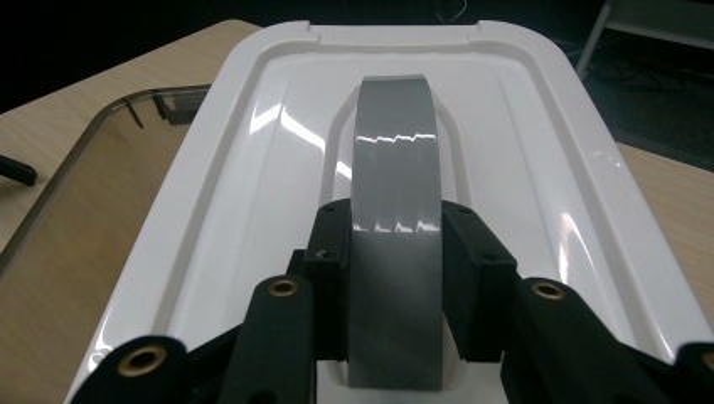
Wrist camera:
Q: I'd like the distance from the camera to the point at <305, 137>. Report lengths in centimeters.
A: 18.7cm
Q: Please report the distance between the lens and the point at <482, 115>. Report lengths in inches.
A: 7.6in
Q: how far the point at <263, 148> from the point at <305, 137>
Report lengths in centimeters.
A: 2.2cm
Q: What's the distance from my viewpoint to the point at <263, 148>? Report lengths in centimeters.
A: 18.4cm
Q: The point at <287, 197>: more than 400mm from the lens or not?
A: no
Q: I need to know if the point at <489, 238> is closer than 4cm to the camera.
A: no
